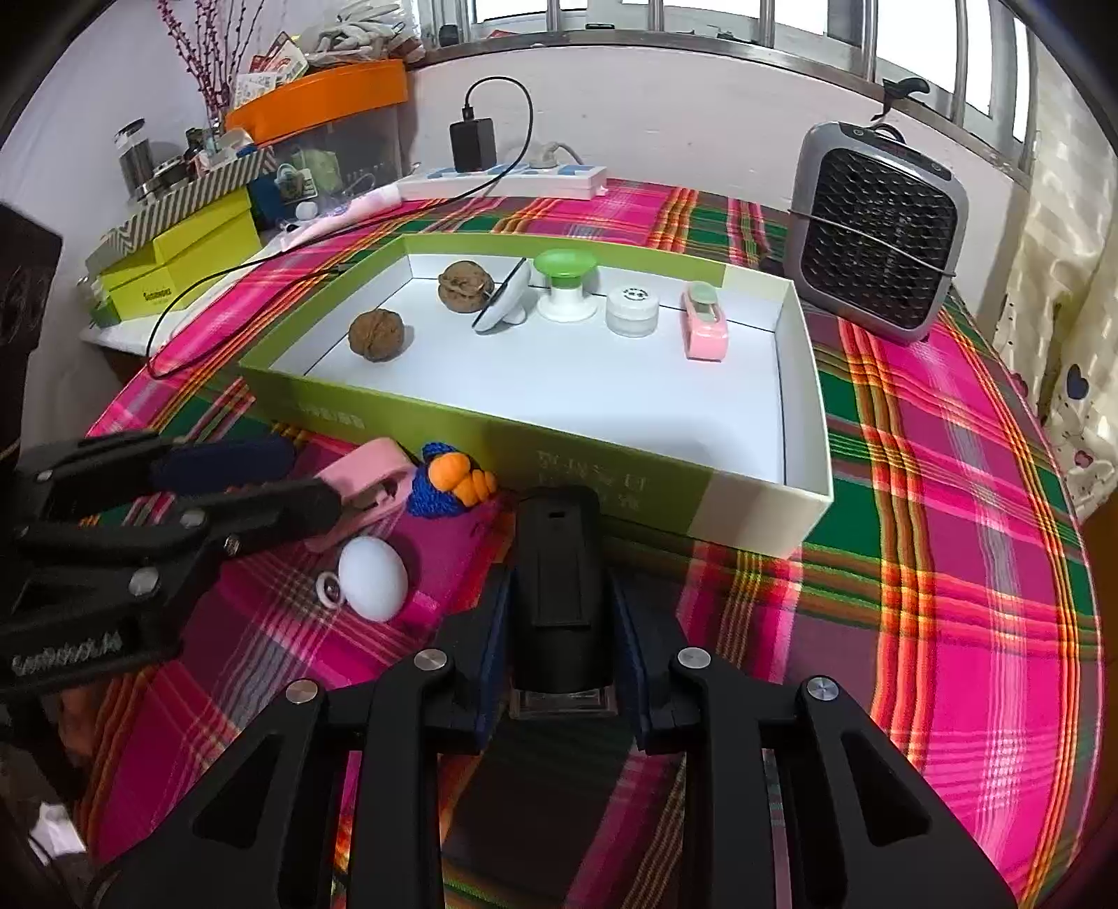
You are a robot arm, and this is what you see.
To reach the horizontal middle of the picture, the white egg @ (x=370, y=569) must slide right.
In this shot, the vertical image direction of the blue-and-orange knit toy with respect to the grey heater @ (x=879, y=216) is down.
Left/right direction to push the blue-and-orange knit toy to the grey heater: right.
